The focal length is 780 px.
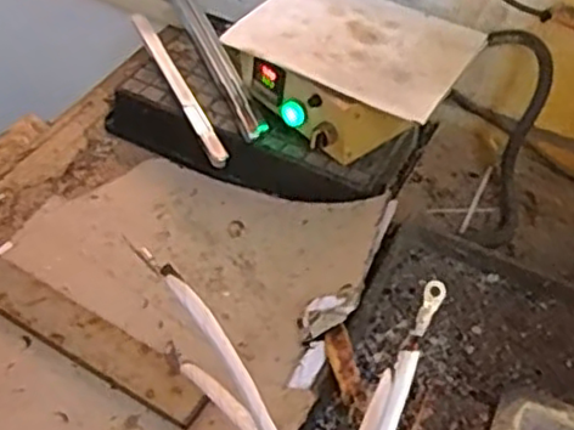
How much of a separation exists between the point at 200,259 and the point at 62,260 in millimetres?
153

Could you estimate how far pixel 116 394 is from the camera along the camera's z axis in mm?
749

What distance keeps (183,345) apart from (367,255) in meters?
0.209

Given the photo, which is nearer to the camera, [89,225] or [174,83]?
[89,225]

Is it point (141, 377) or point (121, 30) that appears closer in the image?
point (141, 377)

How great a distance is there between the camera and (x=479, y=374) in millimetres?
776

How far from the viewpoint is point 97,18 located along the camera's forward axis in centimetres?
143.5

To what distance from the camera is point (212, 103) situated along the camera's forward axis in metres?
0.980

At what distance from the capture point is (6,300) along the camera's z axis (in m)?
0.803

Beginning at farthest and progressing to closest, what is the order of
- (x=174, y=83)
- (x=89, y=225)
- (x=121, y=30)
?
1. (x=121, y=30)
2. (x=174, y=83)
3. (x=89, y=225)

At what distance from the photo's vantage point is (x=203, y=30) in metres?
1.052

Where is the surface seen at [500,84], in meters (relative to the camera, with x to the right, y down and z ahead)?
(0.278, -0.170, 1.023)

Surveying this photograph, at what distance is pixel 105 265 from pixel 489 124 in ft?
1.761

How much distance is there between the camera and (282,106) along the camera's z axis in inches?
36.42

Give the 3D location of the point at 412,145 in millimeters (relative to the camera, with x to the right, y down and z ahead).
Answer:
(163, -91, 1019)

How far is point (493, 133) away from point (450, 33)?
6.56 inches

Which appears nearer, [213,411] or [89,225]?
[213,411]

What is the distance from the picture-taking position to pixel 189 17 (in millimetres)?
1074

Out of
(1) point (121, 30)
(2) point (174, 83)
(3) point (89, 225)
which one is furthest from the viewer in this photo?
(1) point (121, 30)

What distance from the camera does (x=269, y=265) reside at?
868 mm

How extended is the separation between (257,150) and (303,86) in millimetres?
99

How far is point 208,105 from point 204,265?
0.225m

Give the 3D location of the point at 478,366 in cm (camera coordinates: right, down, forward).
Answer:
(19.1, 15.1, 78.2)
